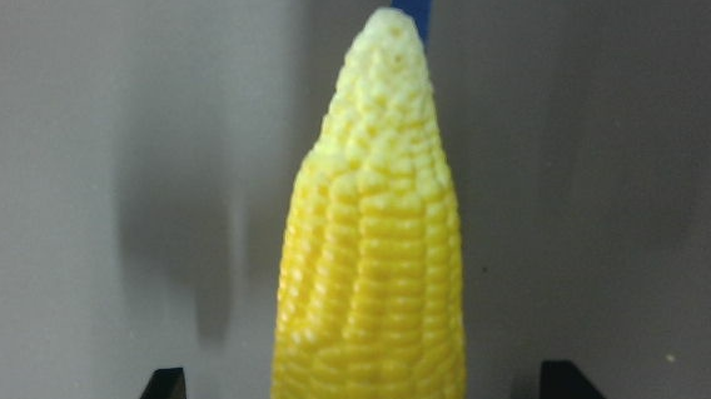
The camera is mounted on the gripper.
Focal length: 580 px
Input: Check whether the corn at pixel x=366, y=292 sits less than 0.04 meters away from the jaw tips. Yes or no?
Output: no
